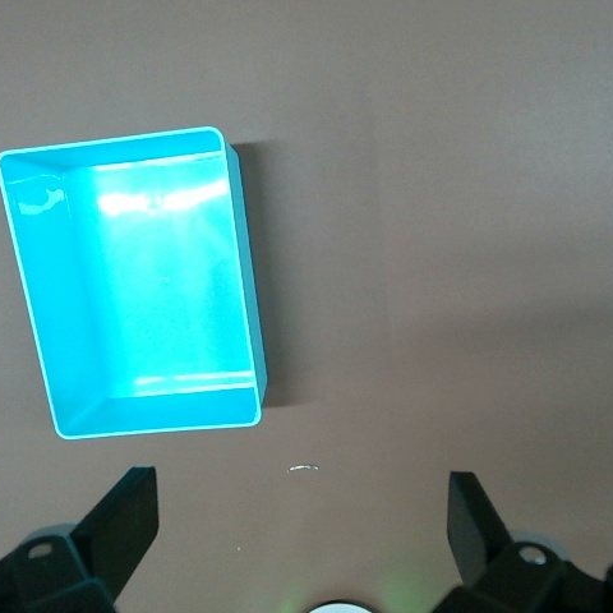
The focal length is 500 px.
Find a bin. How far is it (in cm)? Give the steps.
Position in the image: (30, 256)
Edges: (114, 139), (153, 432)
Apparent size = √((153 - 114)² + (432 - 139)²) = 296 px
Physical size ≈ 32.3 cm
Distance from the camera = focal length · physical size / apparent size = 500 · 32.3 / 296 = 54.6 cm
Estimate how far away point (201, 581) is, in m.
0.71
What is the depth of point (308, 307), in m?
0.63
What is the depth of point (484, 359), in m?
0.63
